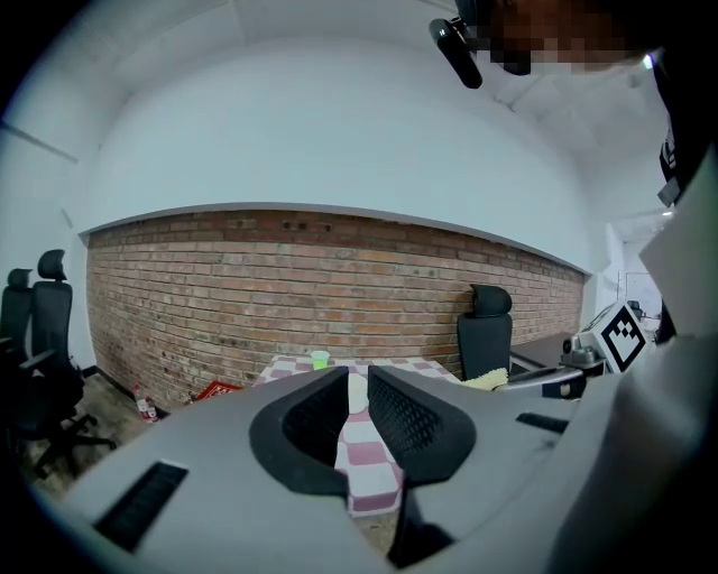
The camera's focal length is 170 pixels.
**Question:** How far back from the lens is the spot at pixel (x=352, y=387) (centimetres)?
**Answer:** 45.0

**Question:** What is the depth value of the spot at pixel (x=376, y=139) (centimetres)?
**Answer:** 65.5

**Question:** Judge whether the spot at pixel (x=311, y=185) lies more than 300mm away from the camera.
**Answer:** Yes.

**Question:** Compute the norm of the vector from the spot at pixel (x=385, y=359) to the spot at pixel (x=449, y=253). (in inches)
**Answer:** 26.5

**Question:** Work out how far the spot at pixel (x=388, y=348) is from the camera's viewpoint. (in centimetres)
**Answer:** 84.5

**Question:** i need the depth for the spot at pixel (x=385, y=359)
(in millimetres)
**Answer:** 838

